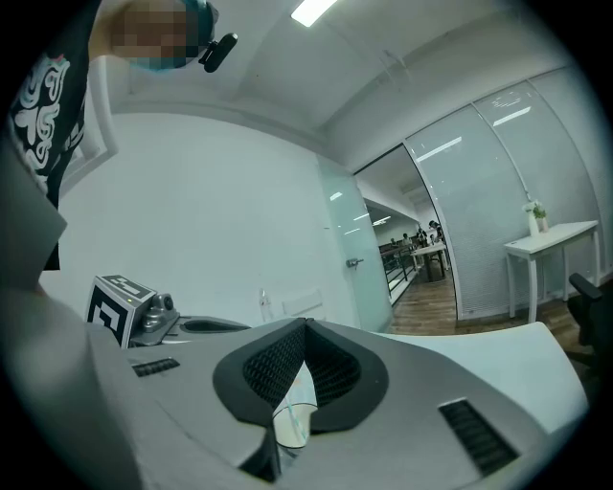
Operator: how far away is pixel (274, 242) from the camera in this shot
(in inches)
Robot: 40.5
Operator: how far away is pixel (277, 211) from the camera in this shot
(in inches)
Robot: 43.8
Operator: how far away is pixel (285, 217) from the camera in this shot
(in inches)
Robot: 45.1
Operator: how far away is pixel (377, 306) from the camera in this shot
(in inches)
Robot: 58.1
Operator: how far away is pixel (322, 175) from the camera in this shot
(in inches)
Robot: 62.1
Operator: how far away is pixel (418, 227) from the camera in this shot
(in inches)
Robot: 109.6
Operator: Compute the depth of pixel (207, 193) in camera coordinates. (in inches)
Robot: 31.9
